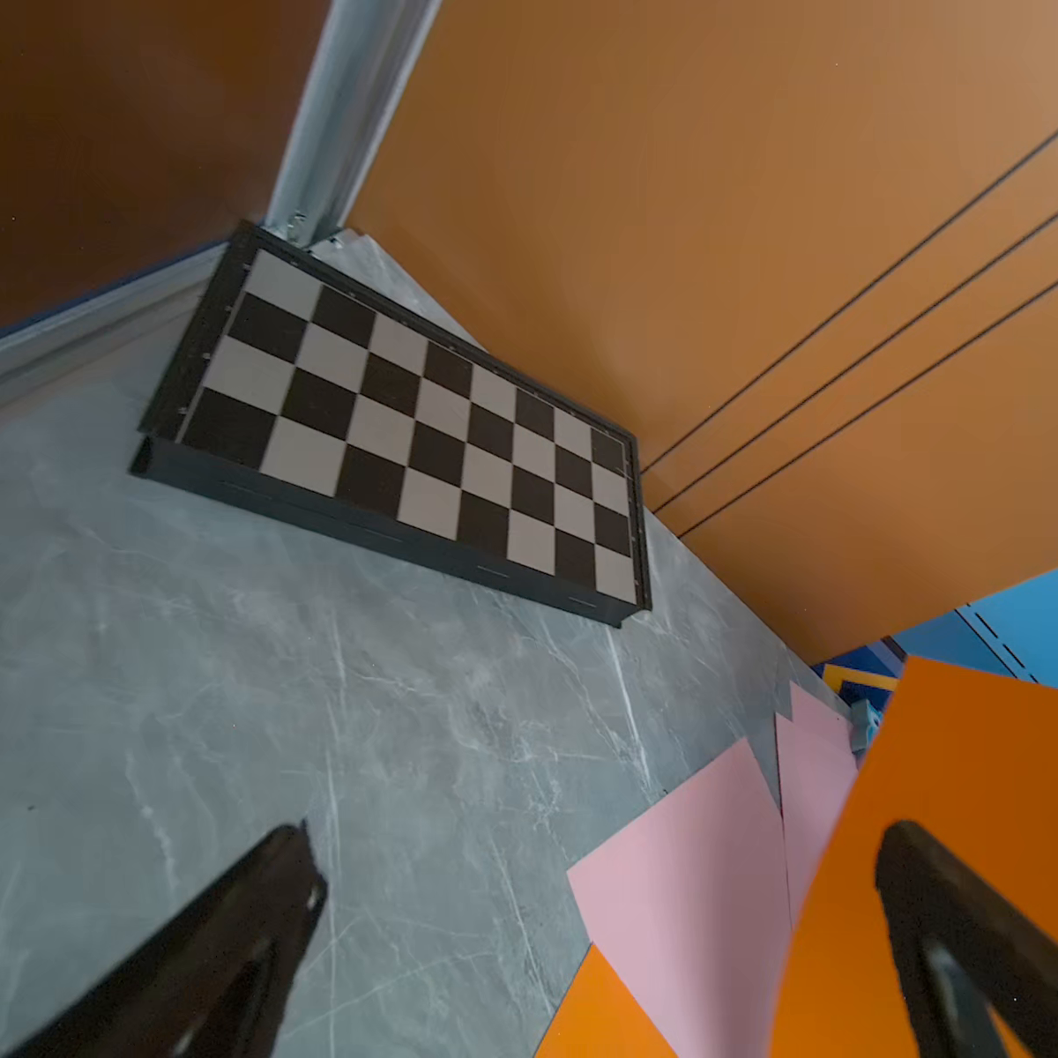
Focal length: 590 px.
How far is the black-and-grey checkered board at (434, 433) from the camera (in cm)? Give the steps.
True size ≈ 27.8 cm
Edges: (217, 344), (630, 514)
Apparent size = √((630 - 217)² + (514 - 344)²) = 447 px
Distance = focal length · true size / apparent size = 590 · 27.8 / 447 = 36.7 cm
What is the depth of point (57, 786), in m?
0.228
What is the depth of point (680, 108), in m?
0.374
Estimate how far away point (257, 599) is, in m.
0.302
